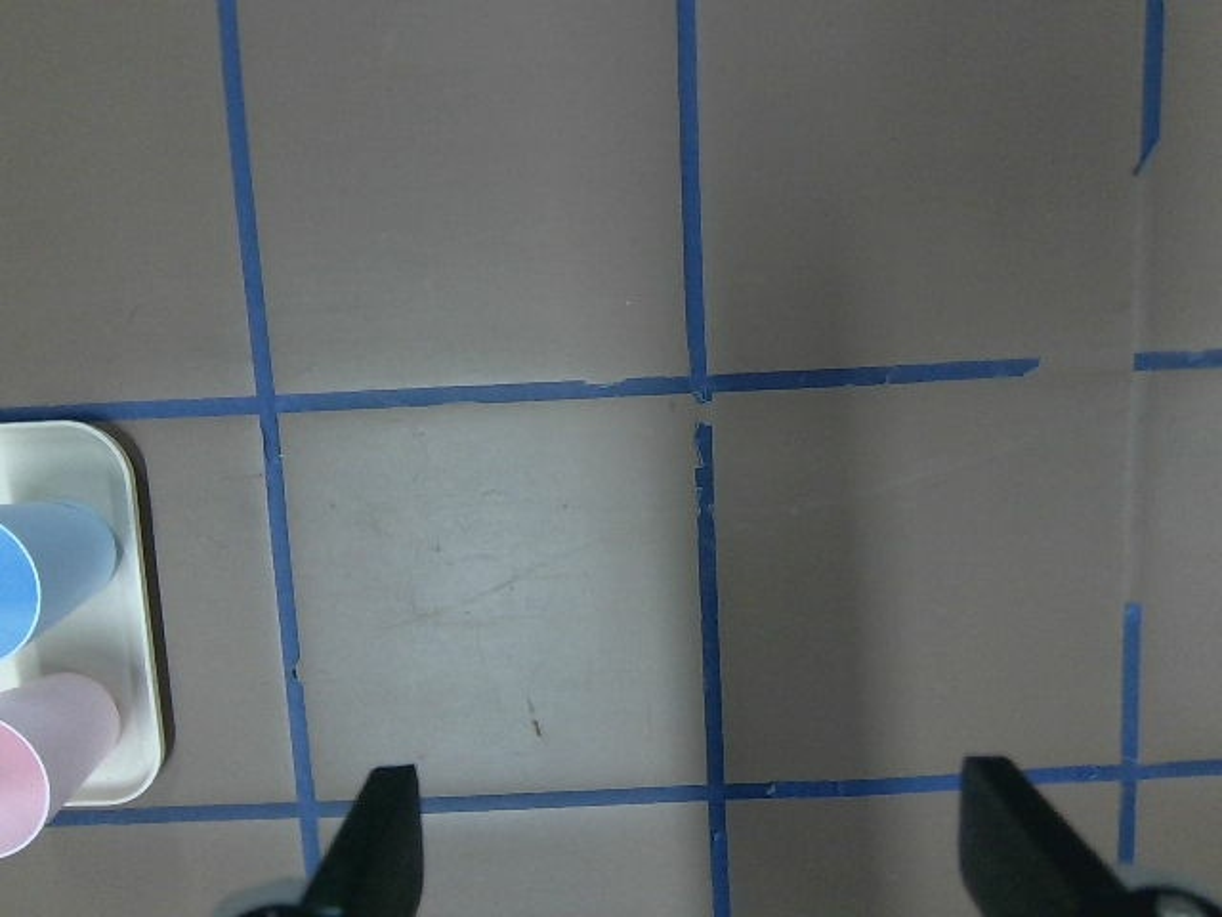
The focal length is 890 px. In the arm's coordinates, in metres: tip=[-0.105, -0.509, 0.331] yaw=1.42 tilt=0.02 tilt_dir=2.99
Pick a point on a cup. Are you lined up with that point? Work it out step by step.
Cup: at (62, 717)
Spot straight below the gripper: (643, 508)
Error right in the picture ≈ -0.308 m
Error up in the picture ≈ -0.097 m
Picture right, in the arm's axes = (cos(yaw), sin(yaw)) = (cos(1.42), sin(1.42)) = (0.150, 0.989)
Picture up, in the arm's axes = (-sin(yaw), cos(yaw)) = (-0.989, 0.150)
Move = error right · picture right + error up · picture up = -0.308 · (0.150, 0.989) + (-0.097) · (-0.989, 0.150) = (0.050, -0.319) m
Target = tip + move = (-0.105, -0.509) + (0.050, -0.319) = (-0.055, -0.828) m
Distance to move = √(0.050² + (-0.319)²) = 0.323 m
Lined up (within 0.02 m)? 0.323 ≥ 0.02, so no
